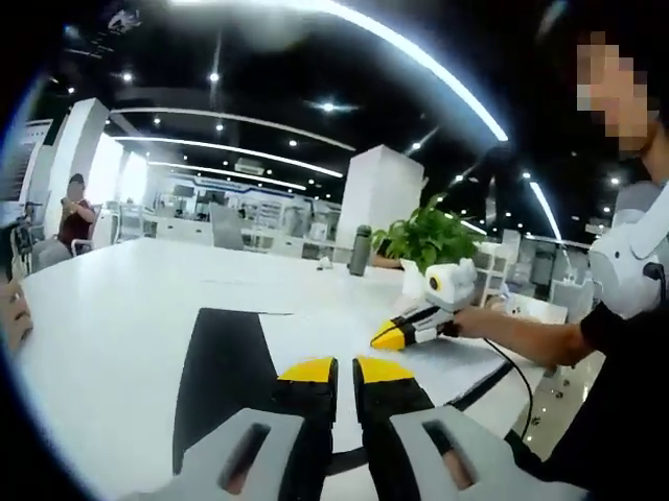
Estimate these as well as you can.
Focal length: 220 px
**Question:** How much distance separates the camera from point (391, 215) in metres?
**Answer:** 3.70

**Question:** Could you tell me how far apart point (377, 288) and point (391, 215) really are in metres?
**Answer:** 3.10

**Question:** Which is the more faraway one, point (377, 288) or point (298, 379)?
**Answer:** point (377, 288)

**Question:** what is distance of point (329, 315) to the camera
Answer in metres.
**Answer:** 0.44

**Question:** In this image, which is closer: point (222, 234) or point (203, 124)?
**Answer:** point (222, 234)

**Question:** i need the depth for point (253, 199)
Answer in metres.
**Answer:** 5.40

